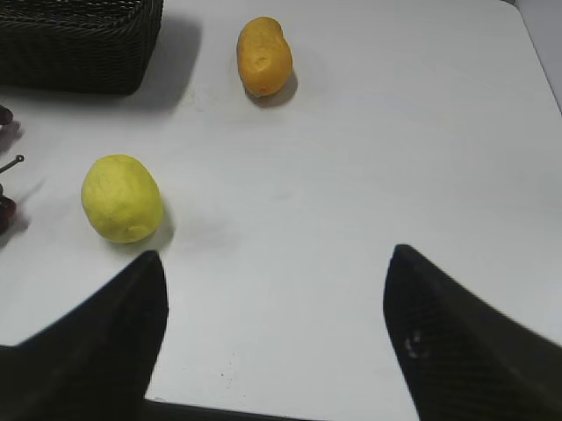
* **the orange-coloured fruit from fingertips, gripper axes:** Left by 1 centimeter, up by 2 centimeters, forward by 37 centimeters.
* **the lemon from gripper fingertips:** 24 centimeters.
